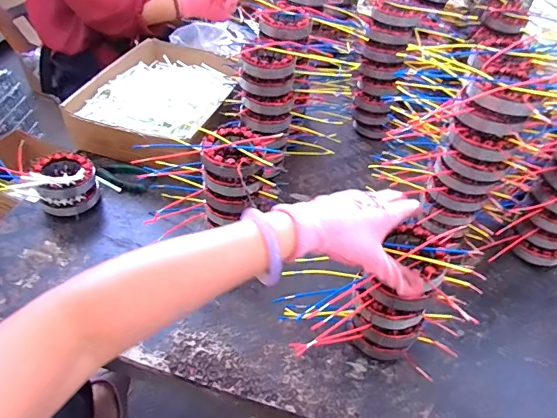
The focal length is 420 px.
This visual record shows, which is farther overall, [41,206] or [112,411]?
[112,411]

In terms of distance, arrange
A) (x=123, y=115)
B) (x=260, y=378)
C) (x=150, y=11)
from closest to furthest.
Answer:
1. (x=260, y=378)
2. (x=123, y=115)
3. (x=150, y=11)

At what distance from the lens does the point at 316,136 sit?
2.672 ft

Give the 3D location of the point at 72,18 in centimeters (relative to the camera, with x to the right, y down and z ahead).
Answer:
(-50.1, -46.5, 102.6)

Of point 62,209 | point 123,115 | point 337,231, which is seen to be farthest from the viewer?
point 123,115

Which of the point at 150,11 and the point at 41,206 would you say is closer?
the point at 41,206

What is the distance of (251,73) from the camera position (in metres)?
0.63

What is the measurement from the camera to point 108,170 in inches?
29.02

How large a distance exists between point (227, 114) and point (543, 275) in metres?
0.57

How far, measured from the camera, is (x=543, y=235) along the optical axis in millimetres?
630

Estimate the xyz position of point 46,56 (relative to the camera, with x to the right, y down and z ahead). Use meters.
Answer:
(-0.620, -0.406, 1.125)

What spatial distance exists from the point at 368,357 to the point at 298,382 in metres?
0.10

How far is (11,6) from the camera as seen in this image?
1154 millimetres

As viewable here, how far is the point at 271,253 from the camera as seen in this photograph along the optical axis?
0.35 metres

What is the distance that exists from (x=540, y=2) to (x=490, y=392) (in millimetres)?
1128

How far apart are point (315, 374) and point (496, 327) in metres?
0.27

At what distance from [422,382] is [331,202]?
276mm

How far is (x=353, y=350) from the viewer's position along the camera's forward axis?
1.779 ft

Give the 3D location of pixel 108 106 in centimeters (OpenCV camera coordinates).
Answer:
(-30.4, -18.4, 75.4)

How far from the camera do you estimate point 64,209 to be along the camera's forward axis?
645 mm

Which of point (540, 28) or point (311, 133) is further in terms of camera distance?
point (540, 28)

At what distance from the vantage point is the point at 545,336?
0.57 meters

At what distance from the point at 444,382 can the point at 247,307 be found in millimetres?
270
